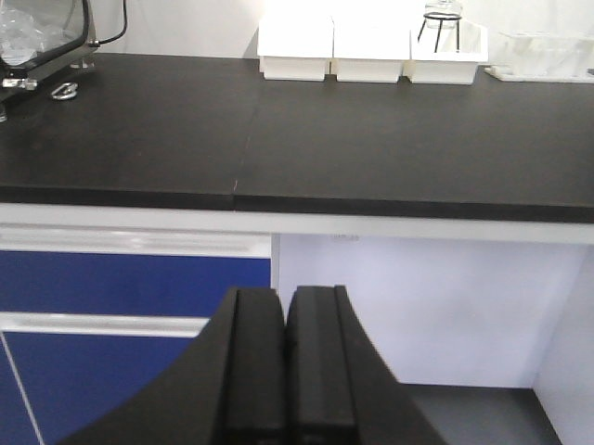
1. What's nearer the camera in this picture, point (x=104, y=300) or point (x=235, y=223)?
Point (x=235, y=223).
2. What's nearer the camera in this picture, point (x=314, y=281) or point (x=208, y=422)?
Point (x=208, y=422).
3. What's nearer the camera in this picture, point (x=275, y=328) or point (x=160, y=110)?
Point (x=275, y=328).
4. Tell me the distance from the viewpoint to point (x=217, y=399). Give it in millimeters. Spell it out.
Seventy-five millimetres.
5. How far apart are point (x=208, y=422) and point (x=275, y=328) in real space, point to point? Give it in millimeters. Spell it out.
Thirty-six millimetres.
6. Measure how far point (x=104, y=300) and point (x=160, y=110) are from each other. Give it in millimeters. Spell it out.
Three hundred twenty-one millimetres.
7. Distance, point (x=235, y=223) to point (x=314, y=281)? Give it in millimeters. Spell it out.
Five hundred forty-seven millimetres.
